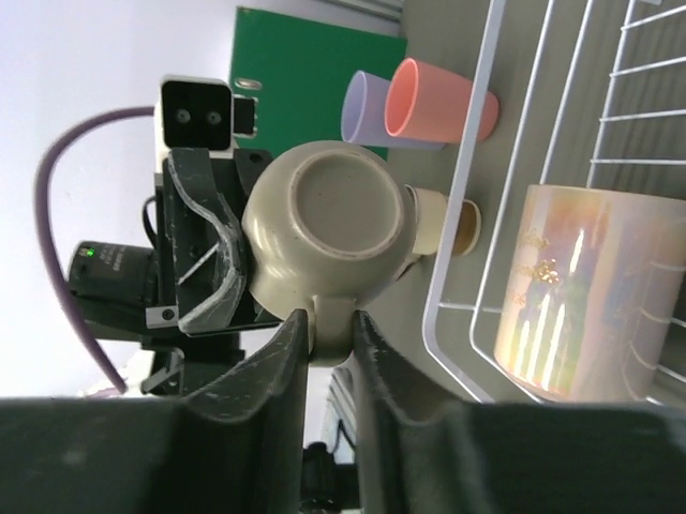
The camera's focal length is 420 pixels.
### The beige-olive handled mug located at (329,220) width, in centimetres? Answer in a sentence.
The estimated width of the beige-olive handled mug located at (329,220) is 5.5 centimetres.

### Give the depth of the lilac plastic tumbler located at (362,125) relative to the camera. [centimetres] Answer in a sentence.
The lilac plastic tumbler located at (362,125) appears at a camera distance of 49.1 centimetres.

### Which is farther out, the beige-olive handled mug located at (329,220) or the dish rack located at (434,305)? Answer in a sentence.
In terms of distance to the camera, between the beige-olive handled mug located at (329,220) and the dish rack located at (434,305) the larger belongs to the dish rack.

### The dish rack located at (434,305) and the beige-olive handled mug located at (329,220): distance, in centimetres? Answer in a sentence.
The vector from the dish rack located at (434,305) to the beige-olive handled mug located at (329,220) has a length of 20.3 centimetres.

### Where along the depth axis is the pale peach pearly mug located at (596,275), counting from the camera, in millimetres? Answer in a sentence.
Along the camera's viewing axis, the pale peach pearly mug located at (596,275) is 206 millimetres out.

